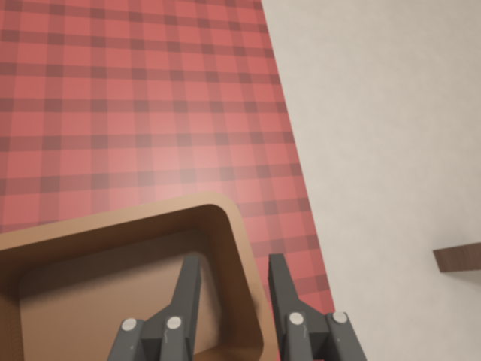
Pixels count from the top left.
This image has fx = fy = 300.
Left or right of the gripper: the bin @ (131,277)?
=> Left.
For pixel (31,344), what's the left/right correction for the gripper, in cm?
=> 13.4 cm left.
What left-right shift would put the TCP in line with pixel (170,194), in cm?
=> 5.4 cm left.
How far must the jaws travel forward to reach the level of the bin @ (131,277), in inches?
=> 2.5 in.
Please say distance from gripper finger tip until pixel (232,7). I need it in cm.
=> 32.6 cm.
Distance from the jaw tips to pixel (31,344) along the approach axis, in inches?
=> 0.9 in.
